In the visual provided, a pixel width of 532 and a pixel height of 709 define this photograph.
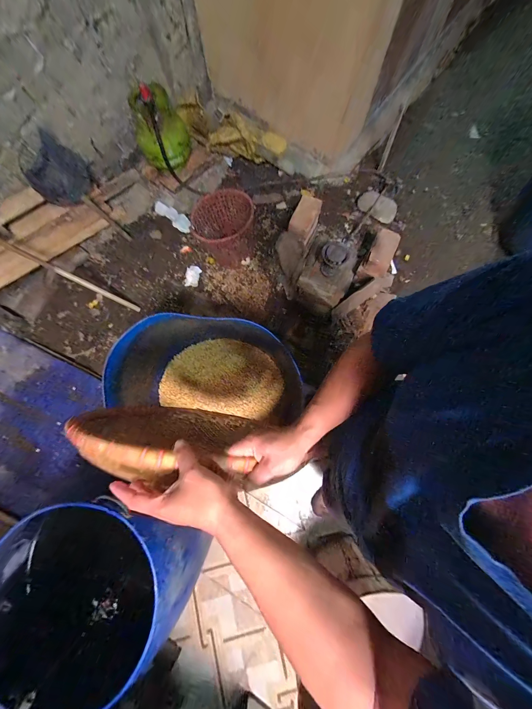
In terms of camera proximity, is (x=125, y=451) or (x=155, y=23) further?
(x=155, y=23)

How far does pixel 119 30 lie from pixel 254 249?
99.3 centimetres

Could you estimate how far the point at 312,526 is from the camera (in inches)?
47.57

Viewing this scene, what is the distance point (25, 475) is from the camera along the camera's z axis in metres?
1.087

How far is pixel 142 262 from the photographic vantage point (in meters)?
1.403

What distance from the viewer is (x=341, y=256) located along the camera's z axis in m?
1.249

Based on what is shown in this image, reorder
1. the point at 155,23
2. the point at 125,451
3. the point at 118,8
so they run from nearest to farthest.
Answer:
the point at 125,451 < the point at 118,8 < the point at 155,23

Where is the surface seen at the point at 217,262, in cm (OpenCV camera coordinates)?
(-26.4, -49.5, 138.6)

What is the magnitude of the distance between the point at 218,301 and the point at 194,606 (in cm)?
146.1

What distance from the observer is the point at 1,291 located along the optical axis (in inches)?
47.88

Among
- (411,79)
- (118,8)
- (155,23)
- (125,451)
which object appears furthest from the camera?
(411,79)

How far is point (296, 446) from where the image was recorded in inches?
15.28

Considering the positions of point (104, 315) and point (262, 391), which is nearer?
point (262, 391)

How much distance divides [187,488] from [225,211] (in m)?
1.299

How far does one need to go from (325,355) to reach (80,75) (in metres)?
1.556

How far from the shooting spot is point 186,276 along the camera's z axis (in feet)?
4.410

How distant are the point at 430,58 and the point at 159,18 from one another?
1.306 metres

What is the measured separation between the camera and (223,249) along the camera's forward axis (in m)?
1.295

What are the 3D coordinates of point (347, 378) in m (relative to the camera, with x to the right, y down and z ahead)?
(0.130, 0.038, 0.409)

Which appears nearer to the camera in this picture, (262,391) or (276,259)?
(262,391)

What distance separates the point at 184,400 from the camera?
1169mm

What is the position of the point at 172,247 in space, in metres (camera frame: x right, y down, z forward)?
(-0.523, -0.597, 1.434)

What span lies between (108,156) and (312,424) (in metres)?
1.652
